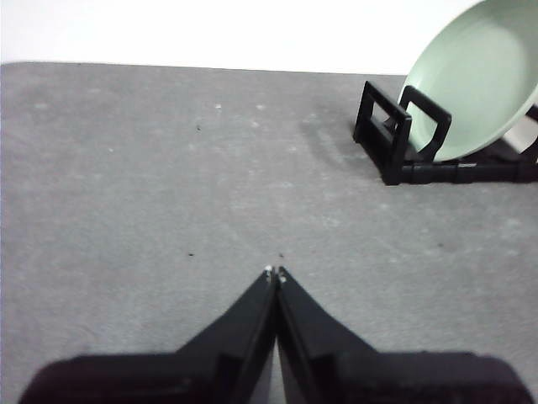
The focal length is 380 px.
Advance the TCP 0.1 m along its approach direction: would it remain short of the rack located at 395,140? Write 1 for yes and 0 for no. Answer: 1
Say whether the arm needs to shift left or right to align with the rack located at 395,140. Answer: right
